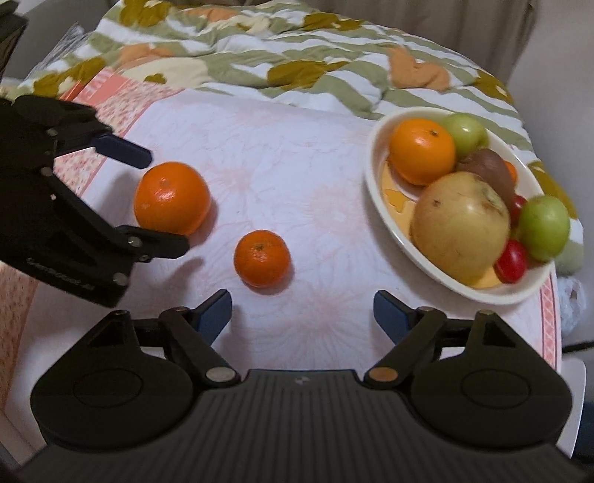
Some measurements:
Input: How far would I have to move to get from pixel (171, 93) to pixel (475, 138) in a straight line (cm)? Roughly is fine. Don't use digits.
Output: thirty-seven centimetres
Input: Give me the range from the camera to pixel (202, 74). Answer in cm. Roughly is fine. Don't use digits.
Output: sixty centimetres
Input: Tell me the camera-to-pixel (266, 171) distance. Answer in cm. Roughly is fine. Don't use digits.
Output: twenty-three centimetres
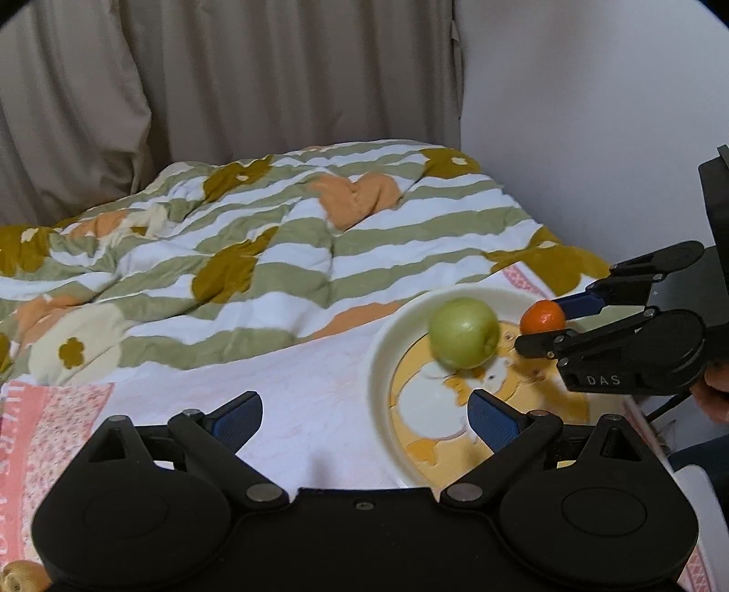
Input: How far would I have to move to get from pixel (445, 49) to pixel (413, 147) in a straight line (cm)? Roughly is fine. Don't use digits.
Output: forty-two centimetres
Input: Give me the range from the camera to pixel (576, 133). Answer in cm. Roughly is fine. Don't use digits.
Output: sixty-four centimetres
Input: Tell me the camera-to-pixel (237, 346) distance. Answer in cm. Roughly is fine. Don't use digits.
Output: forty-eight centimetres
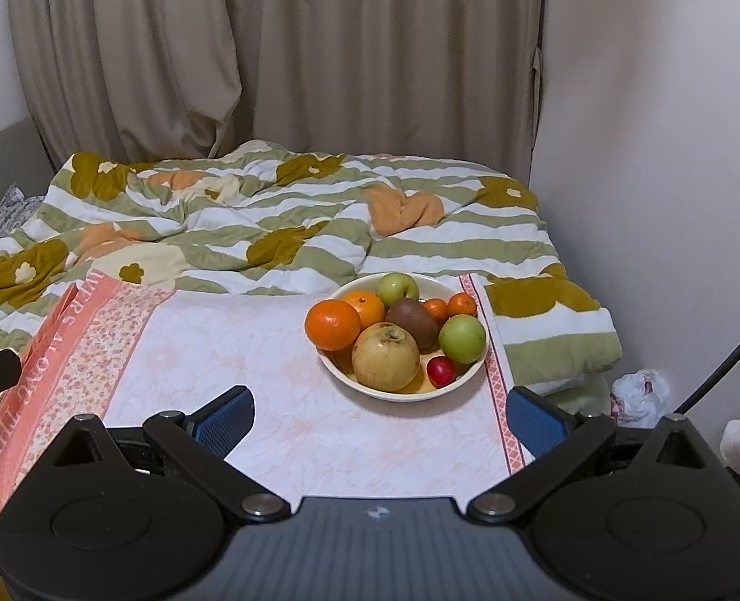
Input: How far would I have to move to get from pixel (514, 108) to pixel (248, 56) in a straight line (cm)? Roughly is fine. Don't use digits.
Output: one hundred three centimetres
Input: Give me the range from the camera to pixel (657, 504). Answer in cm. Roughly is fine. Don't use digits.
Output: five centimetres
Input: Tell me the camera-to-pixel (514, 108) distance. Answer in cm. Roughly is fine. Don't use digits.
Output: one hundred thirty-three centimetres
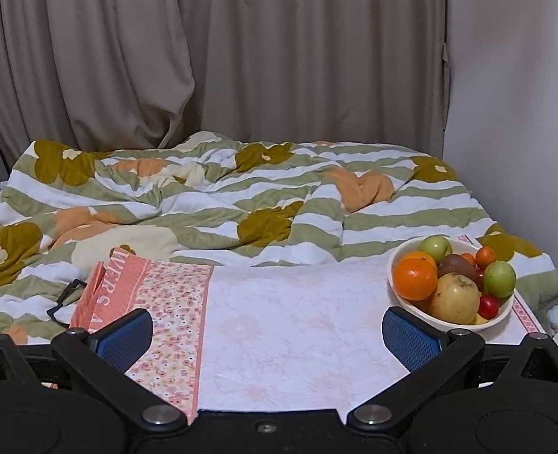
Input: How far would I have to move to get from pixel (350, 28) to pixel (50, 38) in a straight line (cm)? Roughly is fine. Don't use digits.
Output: one hundred twenty-nine centimetres
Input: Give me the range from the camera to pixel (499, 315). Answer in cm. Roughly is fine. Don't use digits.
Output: forty-two centimetres
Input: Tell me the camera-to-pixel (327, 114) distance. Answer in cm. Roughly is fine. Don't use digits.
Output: one hundred fifty-four centimetres
